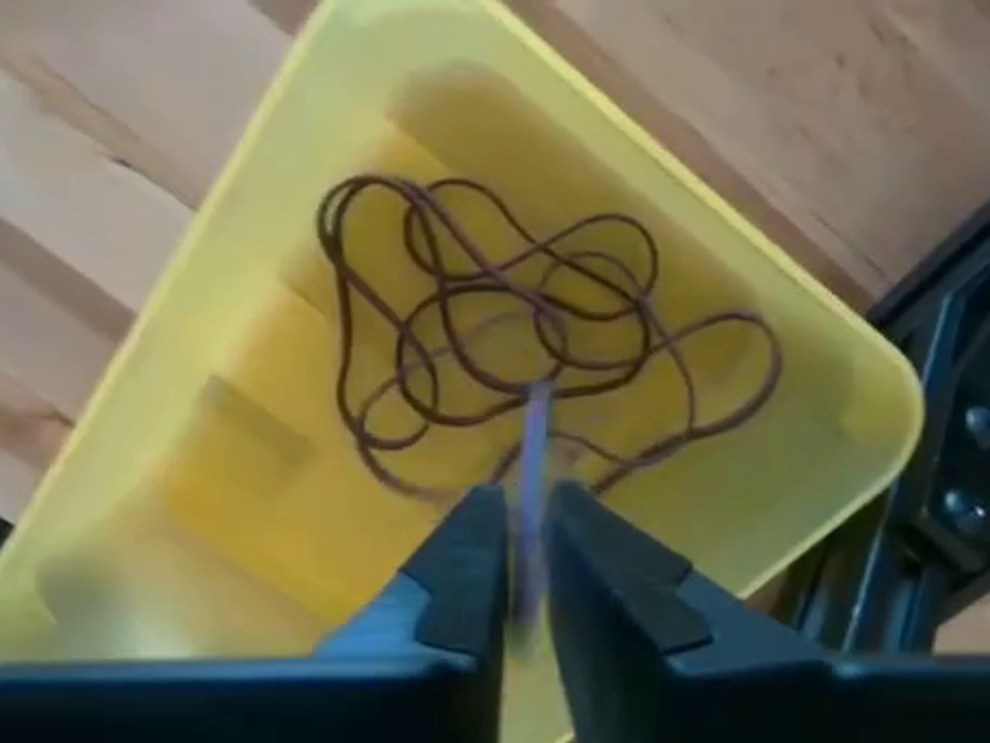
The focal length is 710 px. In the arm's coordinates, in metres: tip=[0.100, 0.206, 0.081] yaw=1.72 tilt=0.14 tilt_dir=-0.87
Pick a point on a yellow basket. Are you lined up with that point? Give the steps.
Yellow basket: pixel (172, 436)
Spot straight below the gripper: (545, 323)
Gap right in the image ≈ -0.111 m
Gap up in the image ≈ -0.040 m
Image right, in the arm's axes = (cos(yaw), sin(yaw)) = (cos(1.72), sin(1.72)) = (-0.149, 0.989)
Image up, in the arm's axes = (-sin(yaw), cos(yaw)) = (-0.989, -0.149)
Move = gap right × image right + gap up × image up = -0.111 × (-0.149, 0.989) + (-0.040) × (-0.989, -0.149) = (0.056, -0.104) m
Goal = tip + move = (0.100, 0.206) + (0.056, -0.104) = (0.156, 0.102) m
Length of the move = √(0.056² + (-0.104)²) = 0.118 m
Lined up (within 0.02 m)? 0.118 ≥ 0.02, so no
